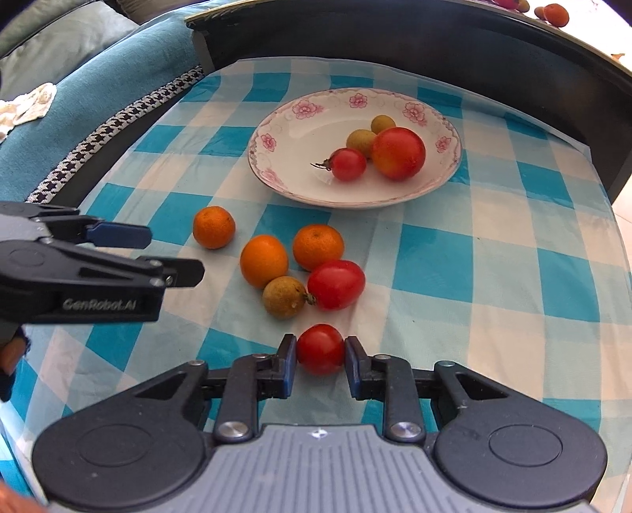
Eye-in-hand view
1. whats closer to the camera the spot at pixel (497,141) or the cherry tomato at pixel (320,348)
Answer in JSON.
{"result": "cherry tomato at pixel (320,348)"}
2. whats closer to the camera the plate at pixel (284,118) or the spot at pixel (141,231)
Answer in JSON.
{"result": "spot at pixel (141,231)"}
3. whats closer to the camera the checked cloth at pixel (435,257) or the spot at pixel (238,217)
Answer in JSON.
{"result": "checked cloth at pixel (435,257)"}
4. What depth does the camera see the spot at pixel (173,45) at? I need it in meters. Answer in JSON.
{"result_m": 0.32}
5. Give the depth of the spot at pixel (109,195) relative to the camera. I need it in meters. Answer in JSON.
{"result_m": 0.27}
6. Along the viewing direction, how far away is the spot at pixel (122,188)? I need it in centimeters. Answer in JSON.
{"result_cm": 28}
